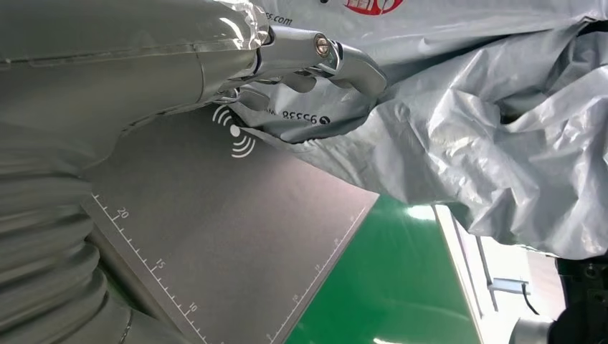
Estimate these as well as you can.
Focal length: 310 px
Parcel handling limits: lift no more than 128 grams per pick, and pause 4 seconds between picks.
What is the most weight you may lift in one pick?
You may lift no more than 128 grams per pick.

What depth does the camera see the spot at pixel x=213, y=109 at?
It's 26.1 centimeters away.

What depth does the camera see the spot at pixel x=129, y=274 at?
Somewhere near 20.3 centimeters.

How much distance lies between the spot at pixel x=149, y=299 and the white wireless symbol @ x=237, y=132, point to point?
Approximately 14.8 centimeters.

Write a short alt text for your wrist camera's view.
A shiny metallic robot hand reaches toward a crumpled plastic package above a flat work surface.

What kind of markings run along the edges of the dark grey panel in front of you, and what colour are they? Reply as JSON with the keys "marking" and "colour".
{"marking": "ruler scale with ticks and numbers", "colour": "white"}

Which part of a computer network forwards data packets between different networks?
A router

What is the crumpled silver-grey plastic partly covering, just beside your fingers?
The dark grey panel

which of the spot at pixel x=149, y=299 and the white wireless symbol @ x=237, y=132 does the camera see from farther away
The white wireless symbol @ x=237, y=132, I'd say.

